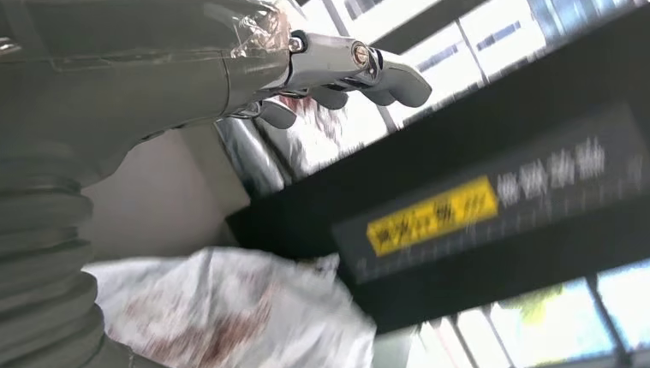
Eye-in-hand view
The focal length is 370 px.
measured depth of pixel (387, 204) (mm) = 238
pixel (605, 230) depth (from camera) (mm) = 189
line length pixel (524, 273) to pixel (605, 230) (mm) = 48
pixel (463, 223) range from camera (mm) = 220
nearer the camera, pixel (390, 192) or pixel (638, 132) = pixel (638, 132)
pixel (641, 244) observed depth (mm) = 184
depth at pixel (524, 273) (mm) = 211
